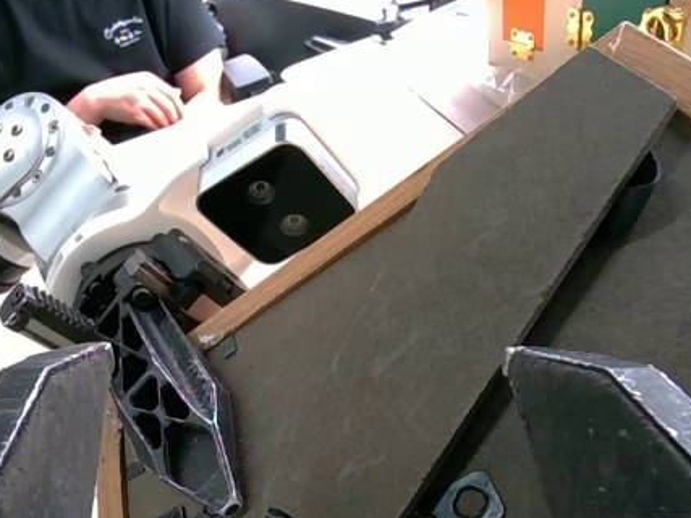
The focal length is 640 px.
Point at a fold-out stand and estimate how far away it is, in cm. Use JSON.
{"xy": [453, 288], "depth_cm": 14.6}
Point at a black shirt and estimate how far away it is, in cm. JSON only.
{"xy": [65, 29], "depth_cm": 94.4}
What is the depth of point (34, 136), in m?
0.25
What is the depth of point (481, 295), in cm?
13.9
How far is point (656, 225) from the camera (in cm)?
13.5
